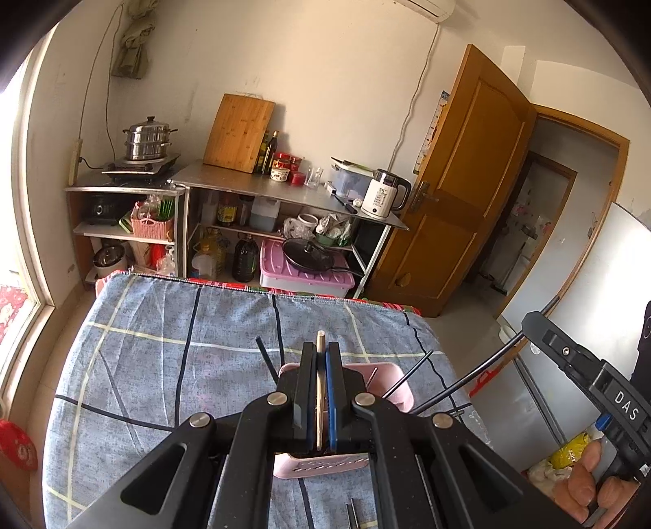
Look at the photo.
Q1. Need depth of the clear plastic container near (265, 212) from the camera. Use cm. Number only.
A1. 139.9

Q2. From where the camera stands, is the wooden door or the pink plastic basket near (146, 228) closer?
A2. pink plastic basket

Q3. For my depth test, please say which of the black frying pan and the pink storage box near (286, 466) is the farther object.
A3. black frying pan

